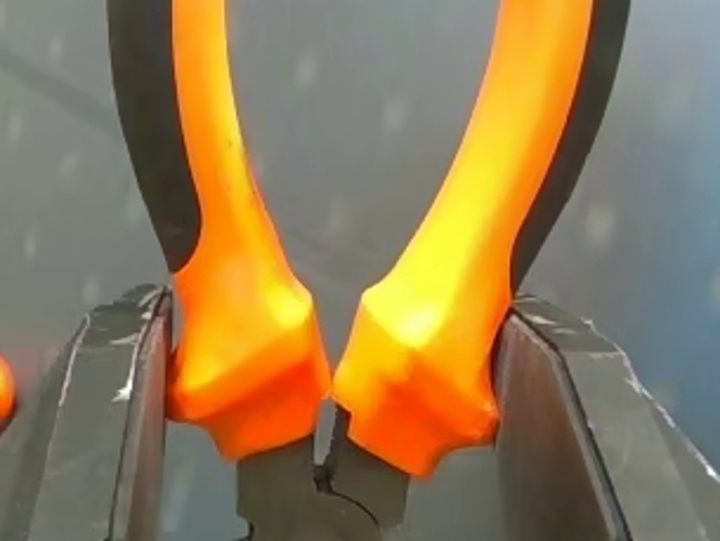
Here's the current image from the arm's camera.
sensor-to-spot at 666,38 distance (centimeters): 18.5
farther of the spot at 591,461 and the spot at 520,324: spot at 520,324
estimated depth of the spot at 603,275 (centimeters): 18.3
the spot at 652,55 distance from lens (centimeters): 18.6
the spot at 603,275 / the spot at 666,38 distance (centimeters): 4.7
